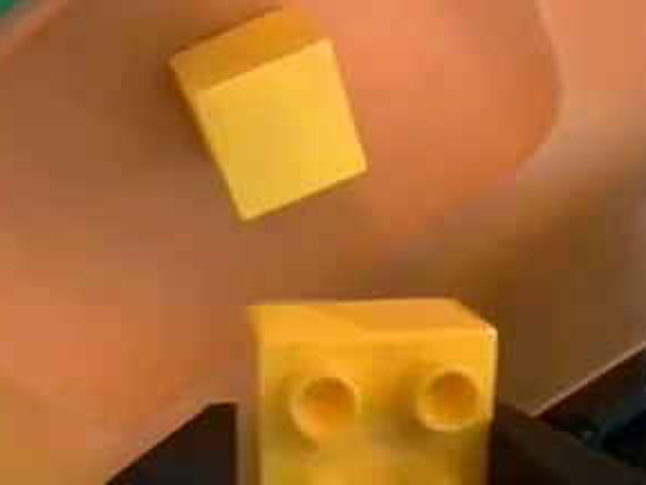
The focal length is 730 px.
Sweeping a ruler's edge bottom-to-top across the picture, which object does it meet first, the small yellow cube at (265, 113) or the yellow four-stud brick at (373, 432)?
Options: the yellow four-stud brick | the small yellow cube
Answer: the yellow four-stud brick
A gripper starting at the camera moves straight at a fixed speed. Which of the yellow four-stud brick at (373, 432) or the small yellow cube at (265, 113) takes less time to reach?
Options: the small yellow cube | the yellow four-stud brick
Answer: the yellow four-stud brick
If you extend the line from the yellow four-stud brick at (373, 432) through the small yellow cube at (265, 113) beyond the small yellow cube at (265, 113), does it keep heading left or right horizontally?
Options: left | right
Answer: left
Reading the photo as a north-up map, which of the yellow four-stud brick at (373, 432) or the small yellow cube at (265, 113) would you reach first when walking in from its southern edge?
Options: the small yellow cube | the yellow four-stud brick
Answer: the yellow four-stud brick
